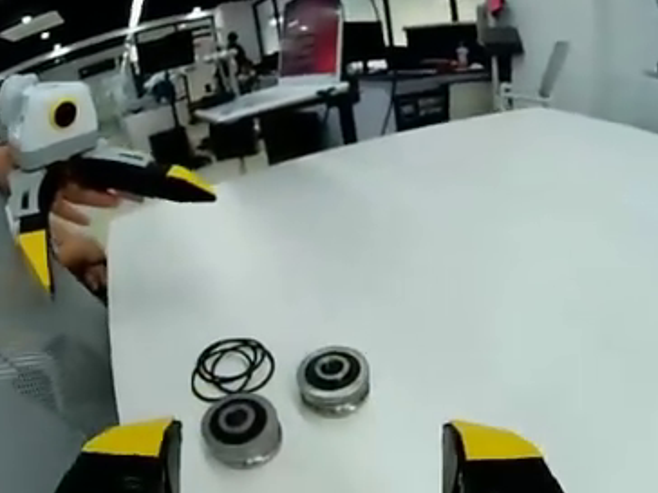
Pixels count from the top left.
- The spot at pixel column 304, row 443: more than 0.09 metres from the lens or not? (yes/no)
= Yes
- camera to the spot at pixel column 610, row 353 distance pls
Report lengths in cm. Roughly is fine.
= 19
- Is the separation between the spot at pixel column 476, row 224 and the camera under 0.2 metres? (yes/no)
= No
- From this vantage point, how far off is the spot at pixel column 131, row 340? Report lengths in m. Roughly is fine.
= 0.27
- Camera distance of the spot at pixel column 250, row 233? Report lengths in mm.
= 407
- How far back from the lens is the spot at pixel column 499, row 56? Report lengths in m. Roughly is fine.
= 1.87
